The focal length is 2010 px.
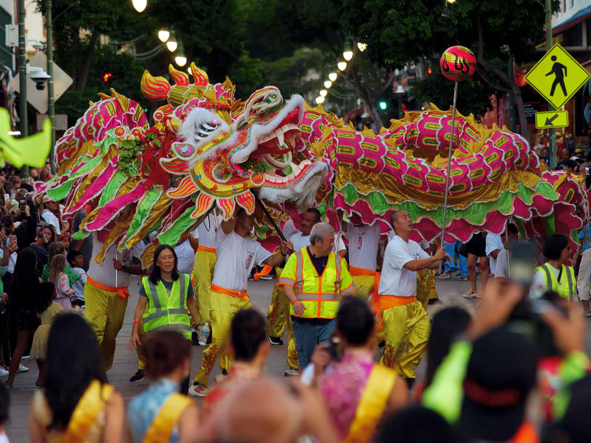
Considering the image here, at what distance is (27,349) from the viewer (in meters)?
22.5

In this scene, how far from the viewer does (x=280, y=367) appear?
68.5 feet

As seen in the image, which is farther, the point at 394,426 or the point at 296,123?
the point at 296,123

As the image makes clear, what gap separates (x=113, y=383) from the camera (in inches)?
766

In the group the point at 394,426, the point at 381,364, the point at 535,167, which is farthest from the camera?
the point at 535,167

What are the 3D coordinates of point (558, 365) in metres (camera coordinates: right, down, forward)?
(1.17, 0.64, 8.95)

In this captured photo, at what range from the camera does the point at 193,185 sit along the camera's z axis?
1889 centimetres

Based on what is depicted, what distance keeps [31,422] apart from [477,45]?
3958 centimetres

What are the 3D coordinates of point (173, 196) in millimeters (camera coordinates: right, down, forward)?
(-1146, -235, 18953)

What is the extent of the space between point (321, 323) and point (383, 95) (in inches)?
2483

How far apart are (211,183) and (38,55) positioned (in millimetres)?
26181

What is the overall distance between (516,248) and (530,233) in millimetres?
14114

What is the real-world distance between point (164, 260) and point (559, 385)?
8662 millimetres

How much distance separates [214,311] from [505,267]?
20.4 ft

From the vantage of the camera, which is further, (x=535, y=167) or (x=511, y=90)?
(x=511, y=90)

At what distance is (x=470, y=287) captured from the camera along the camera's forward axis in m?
34.5

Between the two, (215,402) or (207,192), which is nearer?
(215,402)

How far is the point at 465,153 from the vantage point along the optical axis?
72.5 ft

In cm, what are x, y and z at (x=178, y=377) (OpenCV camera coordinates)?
(-52, 69, 895)

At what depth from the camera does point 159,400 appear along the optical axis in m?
8.57

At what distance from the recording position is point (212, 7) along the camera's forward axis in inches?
2864

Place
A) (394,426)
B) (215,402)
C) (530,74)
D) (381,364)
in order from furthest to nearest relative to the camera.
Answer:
1. (530,74)
2. (381,364)
3. (215,402)
4. (394,426)

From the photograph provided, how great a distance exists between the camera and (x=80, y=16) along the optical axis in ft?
208
